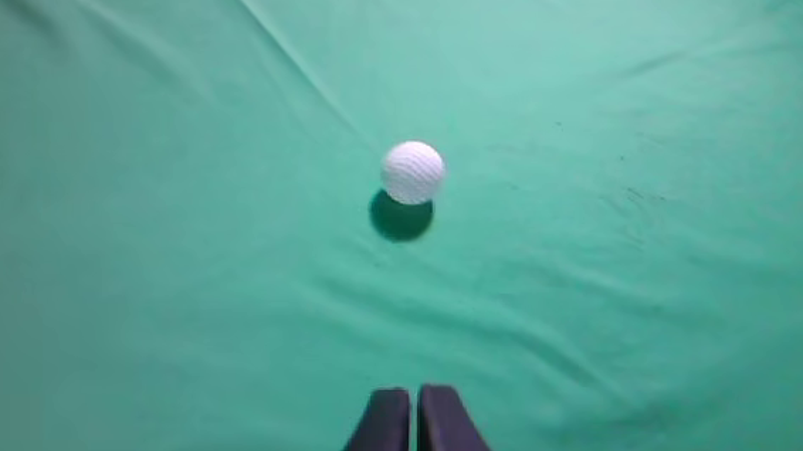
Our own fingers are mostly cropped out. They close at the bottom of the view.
Input: Give me the depth of the ball.
1. 276 millimetres
2. 121 millimetres
3. 416 millimetres
4. 183 millimetres
Output: 3. 416 millimetres
Input: Is the ball within 10 millimetres of the gripper's line of approach?
1. Yes
2. No
Output: 2. No
